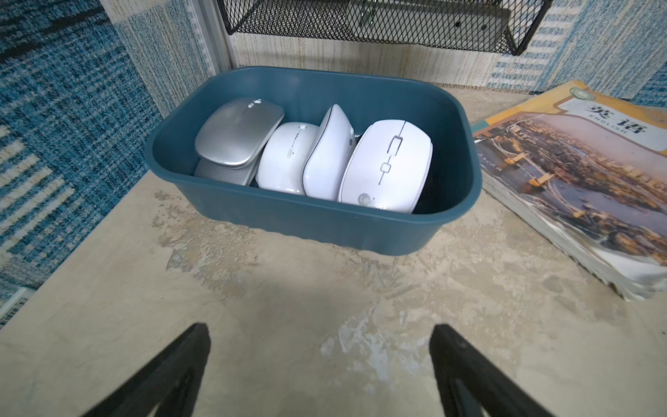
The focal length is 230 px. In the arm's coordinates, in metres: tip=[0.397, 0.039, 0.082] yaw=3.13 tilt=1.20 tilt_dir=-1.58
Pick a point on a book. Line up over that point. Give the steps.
Book: at (573, 151)
Going straight down, the gripper lands at: (323, 364)
Gap right in the image: about 0.252 m
Gap up in the image: about 0.165 m
Image right, in the arm's axes = (cos(yaw), sin(yaw)) = (cos(3.13), sin(3.13)) = (-1.000, 0.012)
Image up, in the arm's axes = (-sin(yaw), cos(yaw)) = (-0.012, -1.000)
Move = gap right * image right + gap up * image up = 0.252 * (-1.000, 0.012) + 0.165 * (-0.012, -1.000) = (-0.254, -0.162) m
Goal = tip + move = (0.397, 0.039) + (-0.254, -0.162) = (0.143, -0.123) m
Length of the move = sqrt((-0.254)^2 + (-0.162)^2) = 0.301 m
Lined up already (within 0.02 m)? 0.301 >= 0.02, so no
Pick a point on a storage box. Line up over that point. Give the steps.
Storage box: at (371, 97)
Going straight down, the gripper lands at: (323, 364)
Gap right in the image: about 0.051 m
Gap up in the image: about 0.211 m
Image right, in the arm's axes = (cos(yaw), sin(yaw)) = (cos(3.13), sin(3.13)) = (-1.000, 0.012)
Image up, in the arm's axes = (-sin(yaw), cos(yaw)) = (-0.012, -1.000)
Move = gap right * image right + gap up * image up = 0.051 * (-1.000, 0.012) + 0.211 * (-0.012, -1.000) = (-0.054, -0.210) m
Goal = tip + move = (0.397, 0.039) + (-0.054, -0.210) = (0.343, -0.171) m
Length of the move = sqrt((-0.054)^2 + (-0.210)^2) = 0.217 m
Lined up already (within 0.02 m)? 0.217 >= 0.02, so no
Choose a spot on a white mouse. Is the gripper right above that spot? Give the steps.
White mouse: at (390, 162)
Going straight down, the gripper lands at: (323, 364)
Gap right in the image: about 0.050 m
Gap up in the image: about 0.108 m
Image right, in the arm's axes = (cos(yaw), sin(yaw)) = (cos(3.13), sin(3.13)) = (-1.000, 0.012)
Image up, in the arm's axes = (-sin(yaw), cos(yaw)) = (-0.012, -1.000)
Move = gap right * image right + gap up * image up = 0.050 * (-1.000, 0.012) + 0.108 * (-0.012, -1.000) = (-0.051, -0.107) m
Goal = tip + move = (0.397, 0.039) + (-0.051, -0.107) = (0.346, -0.068) m
Length of the move = sqrt((-0.051)^2 + (-0.107)^2) = 0.119 m
Lined up (within 0.02 m)? 0.119 >= 0.02, so no
